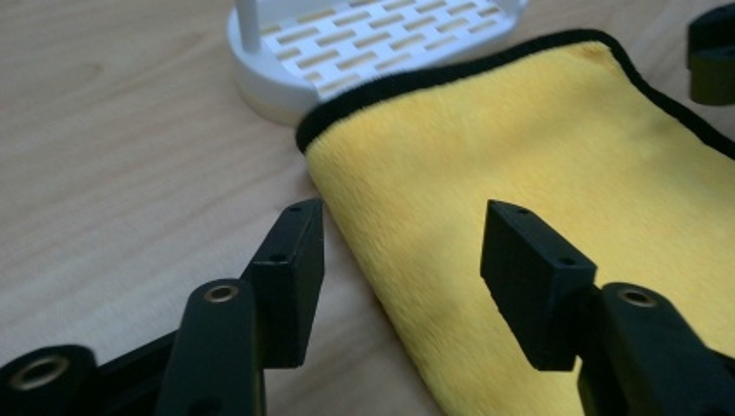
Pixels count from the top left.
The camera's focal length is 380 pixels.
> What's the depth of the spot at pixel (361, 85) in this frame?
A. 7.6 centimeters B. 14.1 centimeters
B
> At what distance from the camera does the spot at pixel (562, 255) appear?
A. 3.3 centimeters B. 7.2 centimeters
B
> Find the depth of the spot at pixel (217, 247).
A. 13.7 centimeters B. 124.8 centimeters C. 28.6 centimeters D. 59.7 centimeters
A
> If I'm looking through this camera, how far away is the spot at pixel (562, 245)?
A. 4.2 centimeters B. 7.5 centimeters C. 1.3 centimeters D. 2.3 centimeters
B
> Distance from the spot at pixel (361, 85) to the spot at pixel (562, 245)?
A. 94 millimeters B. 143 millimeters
A
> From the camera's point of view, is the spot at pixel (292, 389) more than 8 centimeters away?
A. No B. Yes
B
